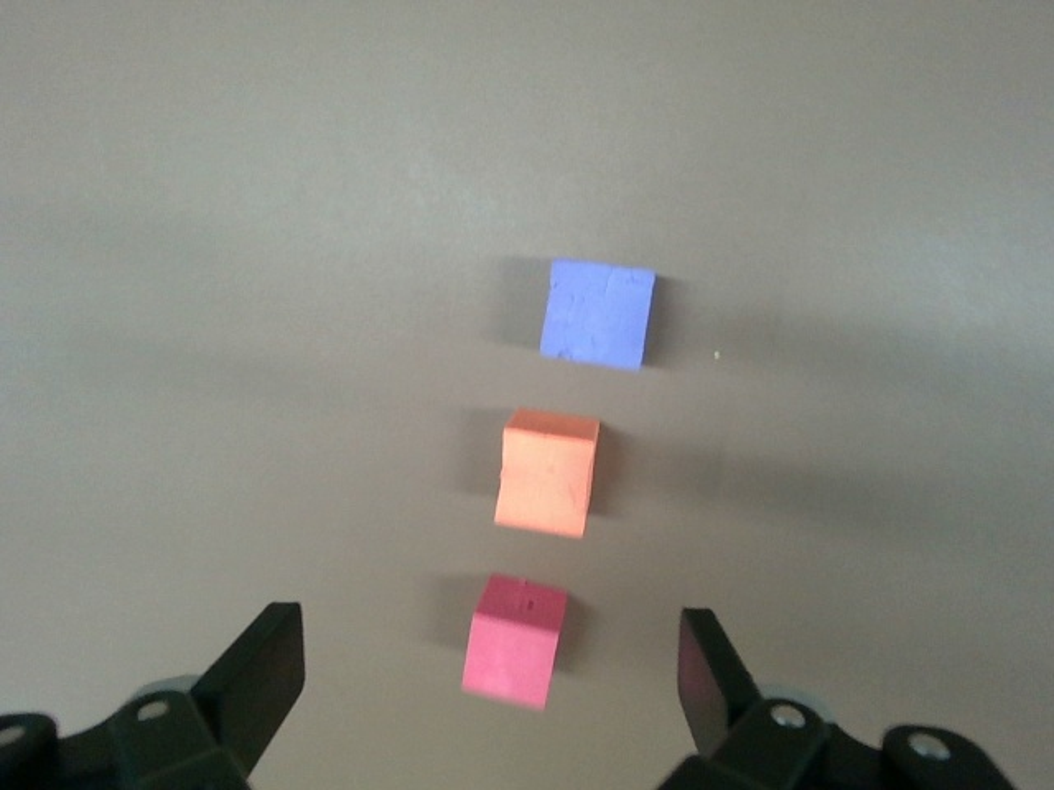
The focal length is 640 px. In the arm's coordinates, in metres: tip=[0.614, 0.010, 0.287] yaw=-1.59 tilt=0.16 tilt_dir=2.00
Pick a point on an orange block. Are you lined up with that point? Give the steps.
Orange block: pixel (547, 448)
Where the gripper would land: (570, 443)
Error right in the image ~ -0.015 m
Error up in the image ~ -0.004 m
Image right, in the arm's axes = (cos(yaw), sin(yaw)) = (cos(-1.59), sin(-1.59)) = (-0.019, -1.000)
Image up, in the arm's axes = (-sin(yaw), cos(yaw)) = (1.000, -0.019)
Move = error right * image right + error up * image up = -0.015 * (-0.019, -1.000) + (-0.004) * (1.000, -0.019) = (-0.004, 0.015) m
Goal = tip + move = (0.614, 0.010) + (-0.004, 0.015) = (0.610, 0.025) m
Length of the move = sqrt((-0.004)**2 + 0.015**2) = 0.016 m
Lined up (within 0.02 m)? 0.016 < 0.02, so yes
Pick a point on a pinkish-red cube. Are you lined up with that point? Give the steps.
Pinkish-red cube: pixel (517, 621)
Where the gripper would land: (570, 443)
Error right in the image ~ -0.039 m
Error up in the image ~ -0.129 m
Image right, in the arm's axes = (cos(yaw), sin(yaw)) = (cos(-1.59), sin(-1.59)) = (-0.019, -1.000)
Image up, in the arm's axes = (-sin(yaw), cos(yaw)) = (1.000, -0.019)
Move = error right * image right + error up * image up = -0.039 * (-0.019, -1.000) + (-0.129) * (1.000, -0.019) = (-0.128, 0.041) m
Goal = tip + move = (0.614, 0.010) + (-0.128, 0.041) = (0.486, 0.051) m
Length of the move = sqrt((-0.128)**2 + 0.041**2) = 0.134 m
Lined up (within 0.02 m)? 0.134 >= 0.02, so no
